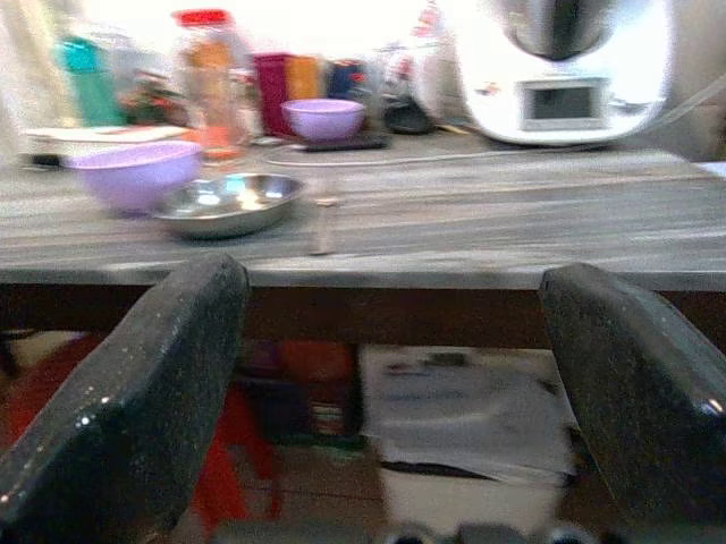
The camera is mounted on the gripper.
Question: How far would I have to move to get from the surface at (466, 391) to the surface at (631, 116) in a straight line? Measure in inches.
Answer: 21.1 inches

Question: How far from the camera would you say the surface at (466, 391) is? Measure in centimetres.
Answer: 87.3 centimetres

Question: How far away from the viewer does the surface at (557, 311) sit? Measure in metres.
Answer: 0.096 metres

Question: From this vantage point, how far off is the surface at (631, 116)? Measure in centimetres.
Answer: 64.1 centimetres

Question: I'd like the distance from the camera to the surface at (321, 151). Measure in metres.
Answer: 0.790 metres

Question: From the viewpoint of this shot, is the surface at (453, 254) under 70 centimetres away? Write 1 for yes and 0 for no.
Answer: 1

